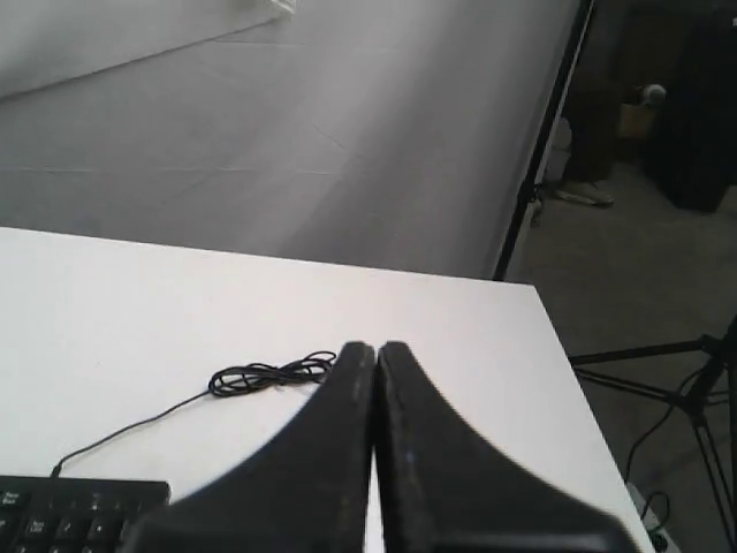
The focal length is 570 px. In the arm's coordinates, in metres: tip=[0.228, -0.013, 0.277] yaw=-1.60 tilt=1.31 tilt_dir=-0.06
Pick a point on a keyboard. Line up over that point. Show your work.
Keyboard: at (50, 515)
Spot straight below the gripper: below the picture
Gap right in the picture ≈ -0.165 m
Gap up in the picture ≈ 0.125 m
Picture right, in the arm's axes = (cos(yaw), sin(yaw)) = (cos(-1.60), sin(-1.60)) = (-0.029, -1.000)
Picture up, in the arm's axes = (-sin(yaw), cos(yaw)) = (1.000, -0.029)
Move = gap right × picture right + gap up × picture up = -0.165 × (-0.029, -1.000) + 0.125 × (1.000, -0.029) = (0.130, 0.161) m
New position = tip + move = (0.228, -0.013) + (0.130, 0.161) = (0.358, 0.148) m
Distance to move = √(0.130² + 0.161²) = 0.207 m
Lined up before the move (within 0.02 m)? 0.207 ≥ 0.02, so no
